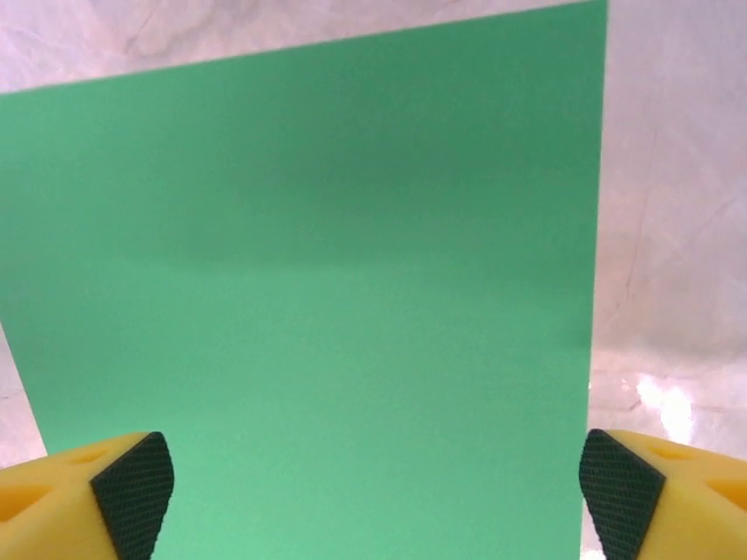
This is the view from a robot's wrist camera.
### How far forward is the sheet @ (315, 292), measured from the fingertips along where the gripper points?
roughly 4.5 centimetres

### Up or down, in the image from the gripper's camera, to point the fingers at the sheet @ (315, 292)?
up

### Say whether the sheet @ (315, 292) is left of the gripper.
yes

